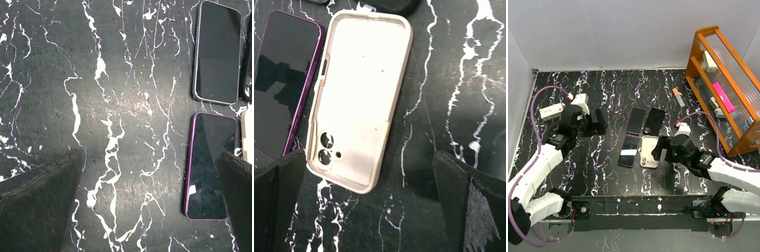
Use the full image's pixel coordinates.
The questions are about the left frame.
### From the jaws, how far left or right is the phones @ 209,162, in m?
right: 0.082m

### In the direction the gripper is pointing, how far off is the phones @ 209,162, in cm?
~8.4cm

